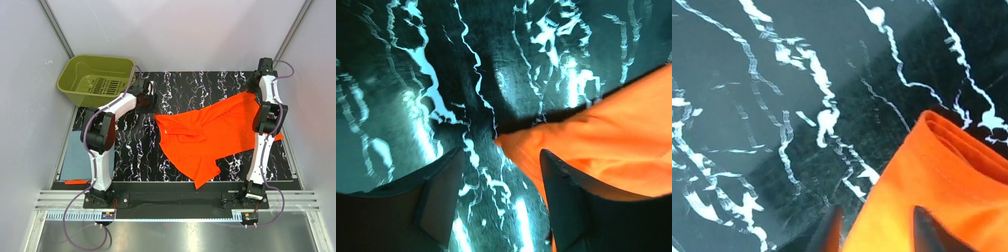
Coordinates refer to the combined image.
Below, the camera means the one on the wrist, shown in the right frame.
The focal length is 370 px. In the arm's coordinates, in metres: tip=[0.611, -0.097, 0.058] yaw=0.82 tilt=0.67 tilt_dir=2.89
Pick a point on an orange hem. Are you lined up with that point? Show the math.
Orange hem: at (952, 171)
Where the gripper would land if lowered vertically: (897, 189)
Error right in the image ≈ 0.027 m
Error up in the image ≈ 0.015 m
Image right, in the arm's axes = (cos(yaw), sin(yaw)) = (cos(0.82), sin(0.82)) = (0.682, 0.731)
Image up, in the arm's axes = (-sin(yaw), cos(yaw)) = (-0.731, 0.682)
Move = error right * image right + error up * image up = 0.027 * (0.682, 0.731) + 0.015 * (-0.731, 0.682) = (0.007, 0.030) m
Goal = tip + move = (0.611, -0.097) + (0.007, 0.030) = (0.618, -0.067) m
Length of the move = sqrt(0.007^2 + 0.030^2) = 0.031 m
Lined up (within 0.02 m)? 0.031 >= 0.02, so no
